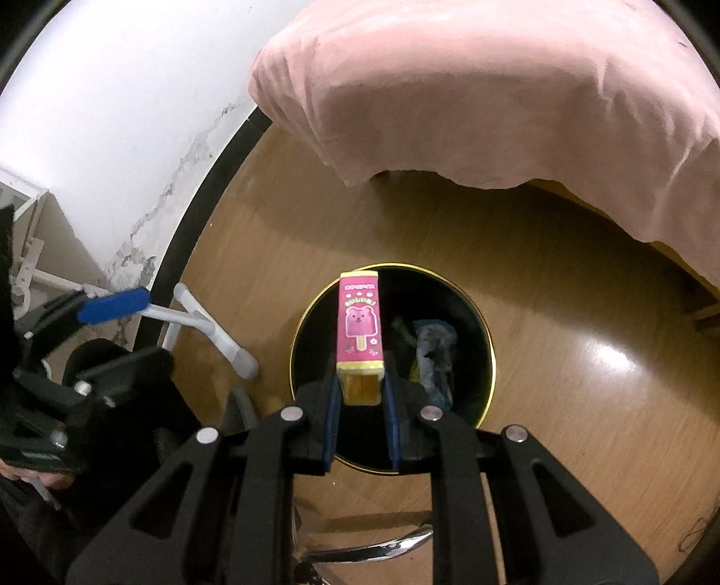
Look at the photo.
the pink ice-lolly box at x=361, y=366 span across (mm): 17
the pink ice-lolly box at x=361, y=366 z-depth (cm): 10.0
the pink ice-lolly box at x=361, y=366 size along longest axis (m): 0.060
